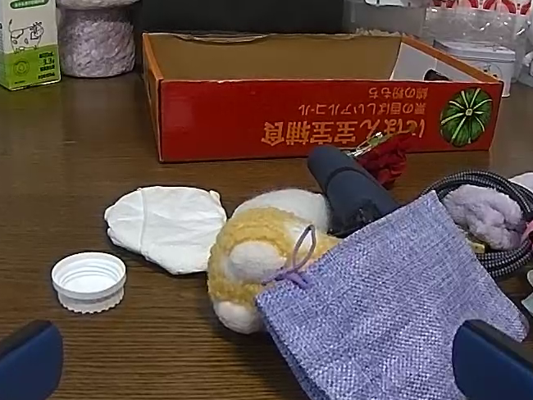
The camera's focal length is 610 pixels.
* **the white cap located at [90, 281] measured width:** 0.040 m
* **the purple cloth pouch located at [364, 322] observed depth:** 0.256 m
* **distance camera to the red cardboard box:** 0.496 m
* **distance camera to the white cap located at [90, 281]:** 0.317 m
